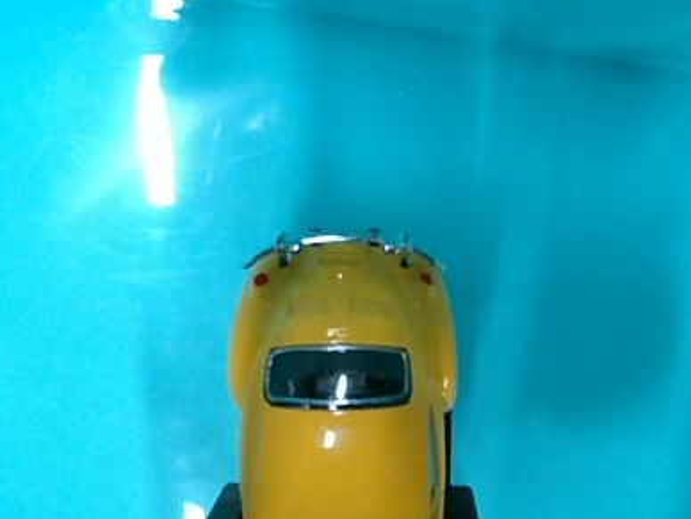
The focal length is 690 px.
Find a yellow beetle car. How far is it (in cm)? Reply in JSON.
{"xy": [342, 343], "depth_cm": 12.5}
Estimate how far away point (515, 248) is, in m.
0.18
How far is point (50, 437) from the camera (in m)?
0.18
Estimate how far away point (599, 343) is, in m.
0.19
